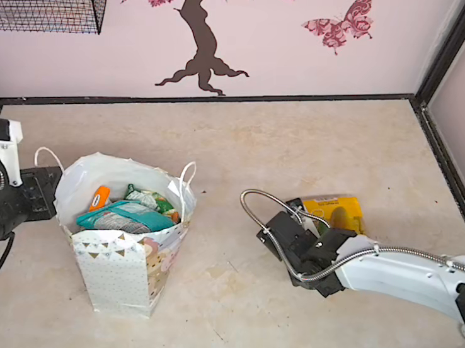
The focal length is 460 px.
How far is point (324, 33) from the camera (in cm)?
114.9
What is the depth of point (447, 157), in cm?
117.5
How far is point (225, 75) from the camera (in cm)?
123.4
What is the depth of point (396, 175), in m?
1.087
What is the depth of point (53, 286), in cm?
90.8
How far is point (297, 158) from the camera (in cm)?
111.8
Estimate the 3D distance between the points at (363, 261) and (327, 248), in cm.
6.3
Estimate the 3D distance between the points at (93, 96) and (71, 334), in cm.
64.2
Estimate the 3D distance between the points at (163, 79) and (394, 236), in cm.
68.0
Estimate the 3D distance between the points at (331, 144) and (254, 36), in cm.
33.3
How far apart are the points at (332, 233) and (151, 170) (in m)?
0.307
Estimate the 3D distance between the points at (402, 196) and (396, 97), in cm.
33.5
